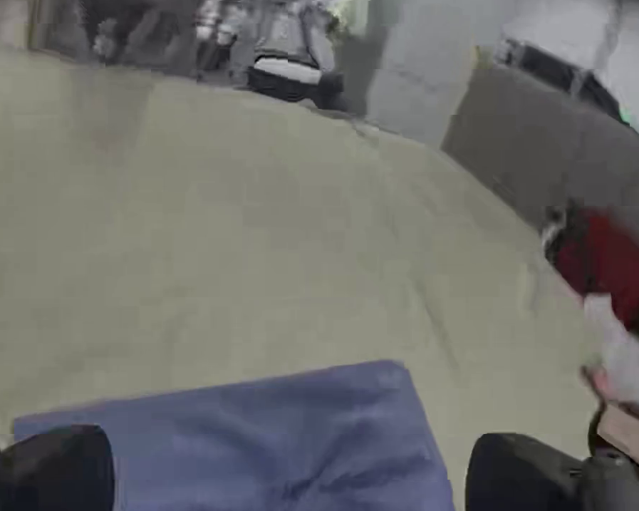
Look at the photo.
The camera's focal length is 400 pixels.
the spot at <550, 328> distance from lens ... 0.56 m
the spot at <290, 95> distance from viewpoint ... 2.80 m
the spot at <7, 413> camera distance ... 0.17 m
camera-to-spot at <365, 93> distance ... 3.16 m
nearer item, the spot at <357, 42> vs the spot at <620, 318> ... The spot at <620, 318>
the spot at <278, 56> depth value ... 2.95 m
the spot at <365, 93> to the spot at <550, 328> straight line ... 2.97 m
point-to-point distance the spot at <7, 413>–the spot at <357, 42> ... 3.77 m
